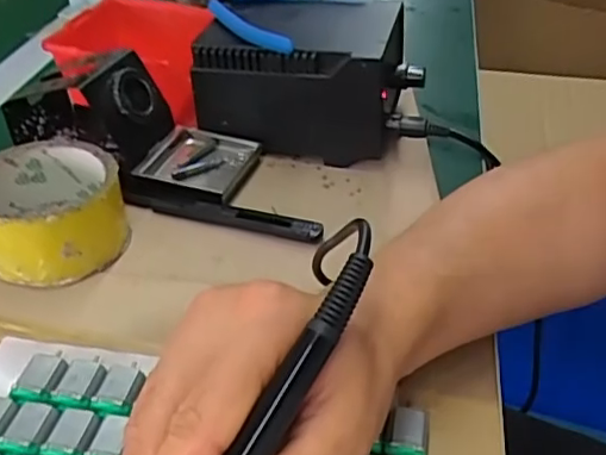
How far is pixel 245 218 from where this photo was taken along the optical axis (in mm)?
430

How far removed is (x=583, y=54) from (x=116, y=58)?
3.620 ft

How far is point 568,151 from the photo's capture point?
38.9 cm

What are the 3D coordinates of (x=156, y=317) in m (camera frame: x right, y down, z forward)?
(-0.080, 0.049, 0.372)

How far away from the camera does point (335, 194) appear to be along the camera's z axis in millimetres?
467

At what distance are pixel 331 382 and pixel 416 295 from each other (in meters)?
0.07

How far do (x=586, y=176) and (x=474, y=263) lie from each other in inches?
3.85

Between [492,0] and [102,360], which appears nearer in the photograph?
[102,360]

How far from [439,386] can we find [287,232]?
5.52 inches

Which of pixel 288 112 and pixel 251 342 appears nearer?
pixel 251 342

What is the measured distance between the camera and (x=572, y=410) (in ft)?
3.97

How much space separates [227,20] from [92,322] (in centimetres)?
23.7

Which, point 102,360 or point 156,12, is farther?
point 156,12

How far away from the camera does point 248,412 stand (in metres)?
0.22

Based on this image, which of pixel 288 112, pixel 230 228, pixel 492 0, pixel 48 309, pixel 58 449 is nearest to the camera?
pixel 58 449

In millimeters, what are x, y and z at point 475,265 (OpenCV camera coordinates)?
(83, 18, 317)

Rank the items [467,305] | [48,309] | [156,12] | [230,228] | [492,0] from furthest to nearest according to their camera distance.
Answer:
[492,0] → [156,12] → [230,228] → [48,309] → [467,305]

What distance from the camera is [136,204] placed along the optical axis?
446 mm

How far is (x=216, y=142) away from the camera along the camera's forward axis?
49.3 centimetres

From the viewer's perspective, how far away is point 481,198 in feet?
1.18

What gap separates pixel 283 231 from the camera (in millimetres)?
425

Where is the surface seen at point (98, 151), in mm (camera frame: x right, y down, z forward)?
(-125, -46, 416)

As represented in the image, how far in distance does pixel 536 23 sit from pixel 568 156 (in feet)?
3.03
